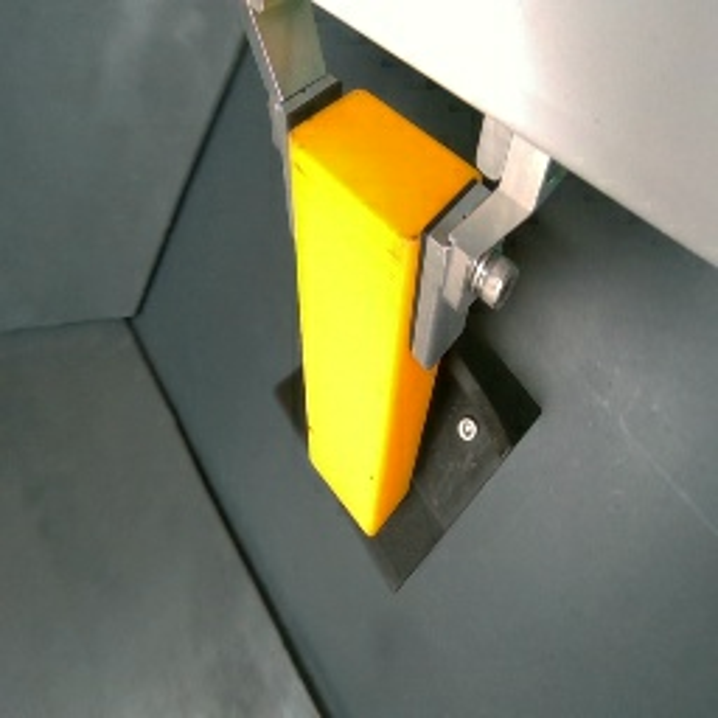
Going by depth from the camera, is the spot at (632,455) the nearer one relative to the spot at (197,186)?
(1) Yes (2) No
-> 1
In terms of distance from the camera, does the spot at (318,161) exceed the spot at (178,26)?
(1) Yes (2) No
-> 2
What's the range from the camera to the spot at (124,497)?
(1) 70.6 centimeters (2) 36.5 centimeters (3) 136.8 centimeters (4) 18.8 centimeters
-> 2
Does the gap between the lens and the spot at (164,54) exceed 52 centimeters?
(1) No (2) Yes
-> 1
